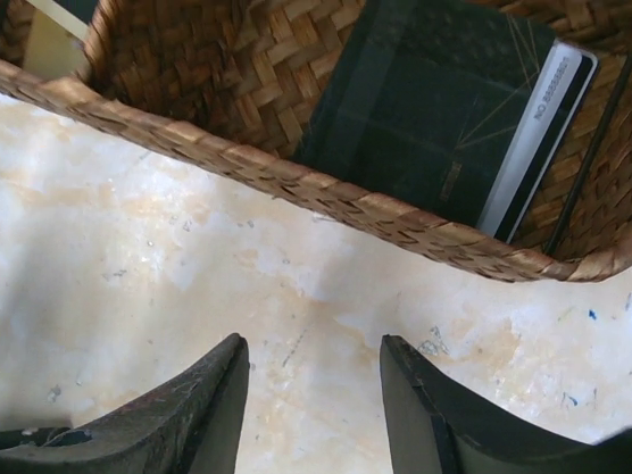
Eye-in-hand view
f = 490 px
- State whether the wicker tray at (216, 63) appears left or right of the gripper.
- left
- Determine the axial distance between the fingertips and the wicker tray. Measure in inches.
- roughly 4.5 inches
